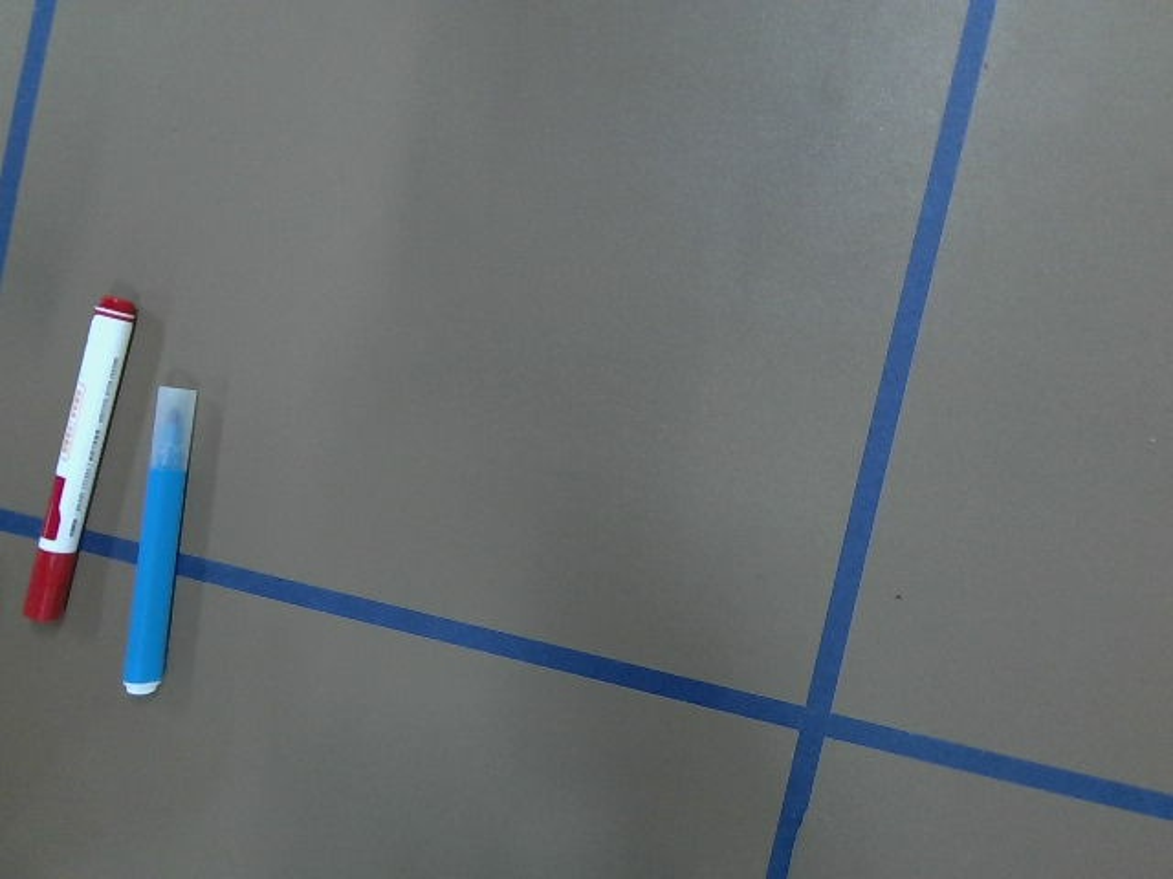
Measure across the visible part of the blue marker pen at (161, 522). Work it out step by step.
Real span ≈ 13.2 cm
Edges: (141, 694), (178, 388)
Span in pixels = √((178 - 141)² + (694 - 388)²) = 308 px
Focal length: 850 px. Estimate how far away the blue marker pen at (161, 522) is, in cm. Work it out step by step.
Distance from the camera = focal length · real span / span in pixels = 850 · 13.2 / 308 = 36.4 cm
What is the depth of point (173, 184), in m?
0.374
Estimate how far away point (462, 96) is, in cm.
36.1
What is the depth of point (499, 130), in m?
0.359
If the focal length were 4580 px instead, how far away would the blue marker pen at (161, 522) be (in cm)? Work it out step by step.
Distance from the camera = focal length · real span / span in pixels = 4580 · 13.2 / 308 = 196.3 cm
